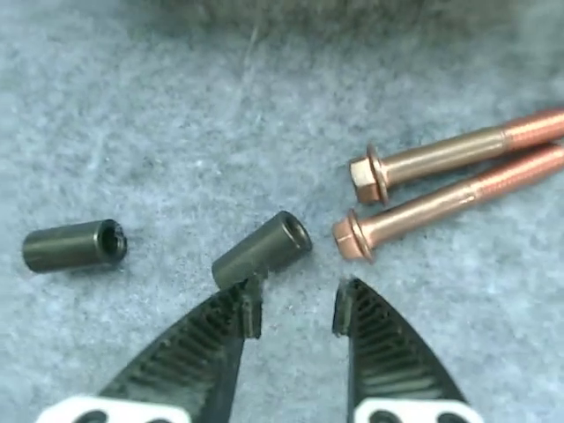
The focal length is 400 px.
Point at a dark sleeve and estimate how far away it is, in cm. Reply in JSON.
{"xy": [262, 251], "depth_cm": 13.7}
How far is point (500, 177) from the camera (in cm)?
12.2
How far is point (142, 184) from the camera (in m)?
0.153
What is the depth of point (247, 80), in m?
0.136
